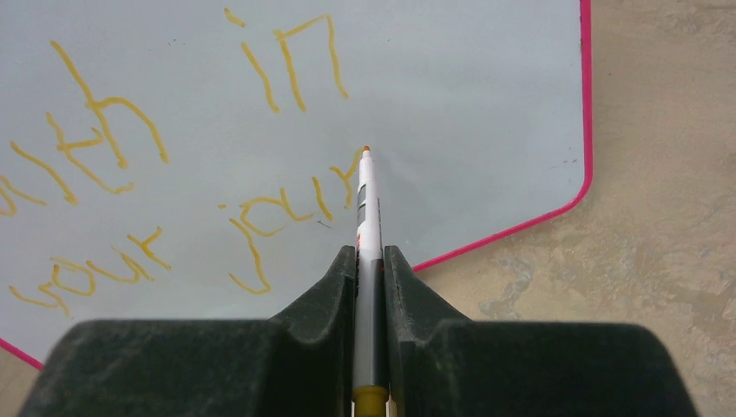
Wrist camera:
Query: Between the surface at <178, 274> and the slim marker at <368, 200>, what's closest to the camera?
Result: The slim marker at <368, 200>
Query: What's the depth of the surface at <658, 70> in this frame? Roughly is fine. Spell it out.
Result: Thirty-two centimetres
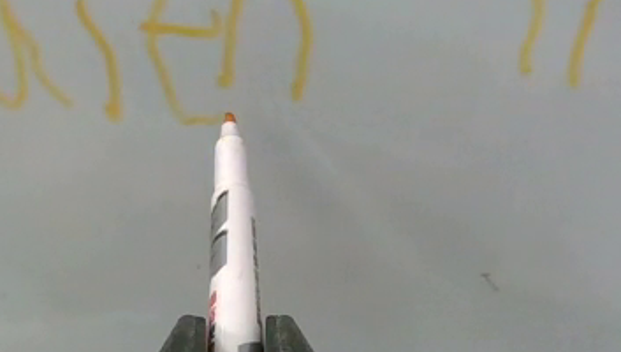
Query: Between the slim white-and-grey marker at <233, 224> and the surface at <270, 134>, what's closest to the camera?
Result: The slim white-and-grey marker at <233, 224>
Query: What's the depth of the surface at <245, 289> in this frame? Roughly is fine. Spell it out.
Result: Fourteen centimetres
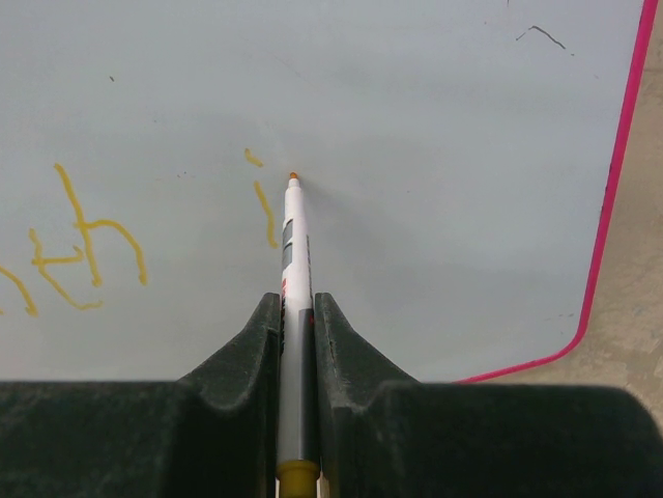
Query: Between the whiteboard at <436, 114> and the white marker at <295, 232>, what's closest to the camera?
Result: The white marker
Query: What's the depth of the surface at <469, 421> in this frame? Roughly is fine. Spell it out.
Result: Three centimetres
